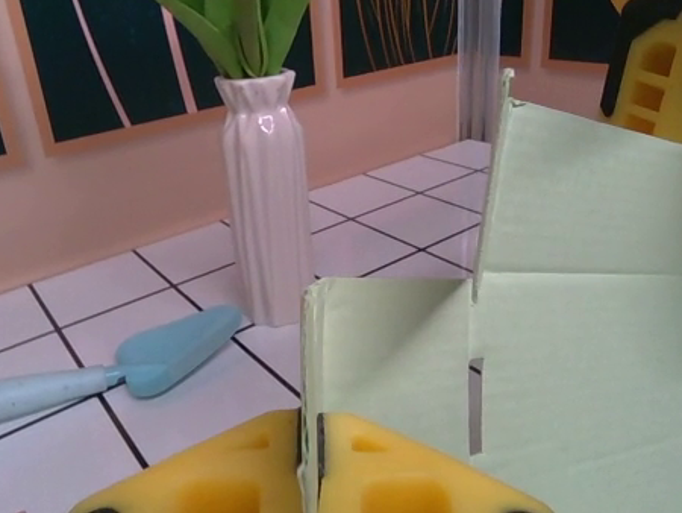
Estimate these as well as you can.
whether the spot at (3, 475) is farther from the viewer than the spot at (26, 307)
(Y/N) N
Is the gap between the camera and the spot at (344, 419) smaller than 20 centimeters? (Y/N) Y
what's the real distance the spot at (3, 475) to the spot at (344, 419)
In cm, please. about 32.1 centimeters
I'm checking: the spot at (302, 75) further than 90 centimeters from the camera? (Y/N) N
